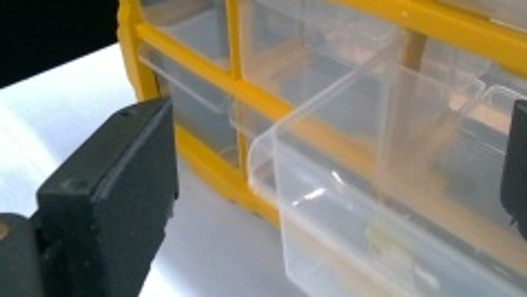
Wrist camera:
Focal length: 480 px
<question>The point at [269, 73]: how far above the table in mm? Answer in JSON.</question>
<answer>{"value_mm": 137}</answer>
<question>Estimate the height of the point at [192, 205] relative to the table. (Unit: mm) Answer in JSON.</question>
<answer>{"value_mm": 0}</answer>
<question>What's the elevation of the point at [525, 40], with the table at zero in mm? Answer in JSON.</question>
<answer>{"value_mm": 217}</answer>
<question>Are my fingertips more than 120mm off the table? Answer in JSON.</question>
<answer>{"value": true}</answer>
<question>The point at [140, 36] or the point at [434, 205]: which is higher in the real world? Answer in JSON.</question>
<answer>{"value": "point at [434, 205]"}</answer>
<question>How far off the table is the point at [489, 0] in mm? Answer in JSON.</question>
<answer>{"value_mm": 225}</answer>
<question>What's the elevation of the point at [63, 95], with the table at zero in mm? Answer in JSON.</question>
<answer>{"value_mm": 0}</answer>
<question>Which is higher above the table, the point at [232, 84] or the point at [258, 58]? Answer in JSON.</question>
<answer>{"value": "point at [258, 58]"}</answer>
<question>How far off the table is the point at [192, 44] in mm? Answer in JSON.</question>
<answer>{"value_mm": 126}</answer>
